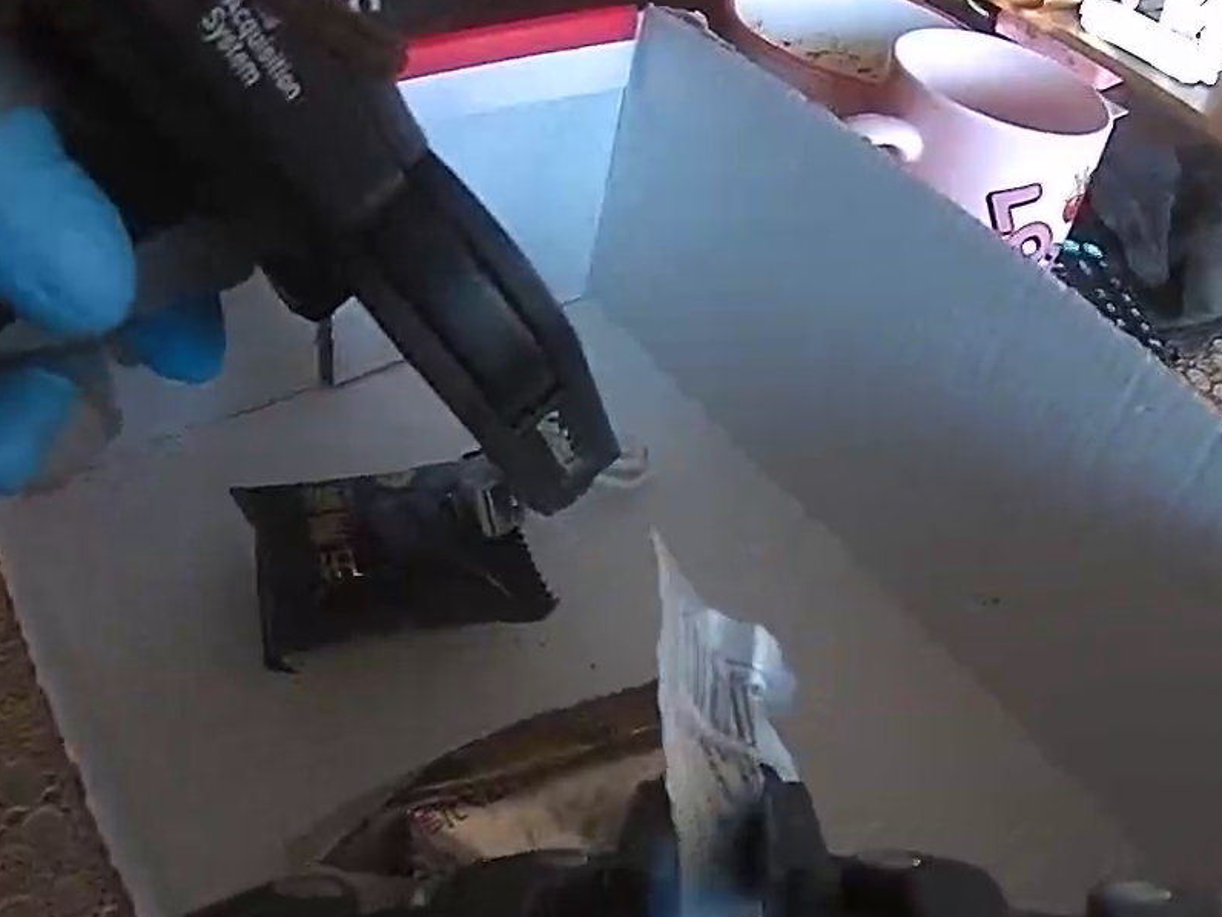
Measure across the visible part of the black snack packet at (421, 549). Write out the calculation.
Actual span ≈ 6.5 cm
Opposite edges: (257, 581), (521, 530)
Span in the image = √((521 - 257)² + (581 - 530)²) = 269 px
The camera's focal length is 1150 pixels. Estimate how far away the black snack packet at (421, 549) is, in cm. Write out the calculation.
Depth = focal length × actual span / span in the image = 1150 × 6.5 / 269 = 27.8 cm
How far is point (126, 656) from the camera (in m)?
0.256
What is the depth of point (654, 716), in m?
0.220
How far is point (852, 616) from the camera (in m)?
0.314
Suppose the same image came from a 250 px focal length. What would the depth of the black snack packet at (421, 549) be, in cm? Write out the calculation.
Depth = focal length × actual span / span in the image = 250 × 6.5 / 269 = 6.0 cm
